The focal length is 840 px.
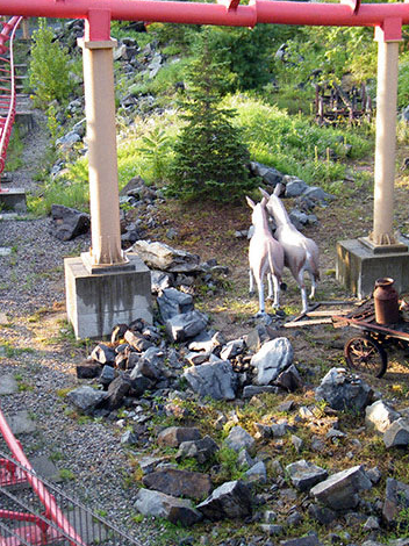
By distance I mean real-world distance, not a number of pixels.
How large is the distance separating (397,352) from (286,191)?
603 centimetres

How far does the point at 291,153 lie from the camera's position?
55.3 feet

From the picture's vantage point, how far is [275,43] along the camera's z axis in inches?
1046

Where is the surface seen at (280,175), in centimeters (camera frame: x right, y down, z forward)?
(135, -173, 1507)

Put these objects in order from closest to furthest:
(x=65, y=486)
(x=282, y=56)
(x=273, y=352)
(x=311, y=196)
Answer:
(x=65, y=486) < (x=273, y=352) < (x=311, y=196) < (x=282, y=56)

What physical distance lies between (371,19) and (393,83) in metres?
0.86

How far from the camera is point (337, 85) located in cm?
2322

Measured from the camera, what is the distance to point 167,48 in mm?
26862

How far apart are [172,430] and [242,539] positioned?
1.52 m

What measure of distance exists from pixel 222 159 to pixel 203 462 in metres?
7.66

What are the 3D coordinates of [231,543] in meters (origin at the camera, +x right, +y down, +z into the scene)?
(0.20, 2.01, 6.28)

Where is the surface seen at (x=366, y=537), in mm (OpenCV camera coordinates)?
(1196, 1953, 6265)

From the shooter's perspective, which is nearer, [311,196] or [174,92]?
[311,196]

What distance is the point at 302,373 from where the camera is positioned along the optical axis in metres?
8.97

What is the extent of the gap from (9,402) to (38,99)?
1808 cm

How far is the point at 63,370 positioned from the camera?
30.7 feet

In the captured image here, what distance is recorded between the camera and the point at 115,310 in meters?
10.3

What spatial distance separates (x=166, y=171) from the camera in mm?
14923

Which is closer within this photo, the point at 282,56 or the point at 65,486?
the point at 65,486

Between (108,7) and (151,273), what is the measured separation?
3.53 metres

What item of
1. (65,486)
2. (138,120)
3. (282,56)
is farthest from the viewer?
(282,56)

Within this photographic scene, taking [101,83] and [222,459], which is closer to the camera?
[222,459]

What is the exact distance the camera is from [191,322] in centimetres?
991
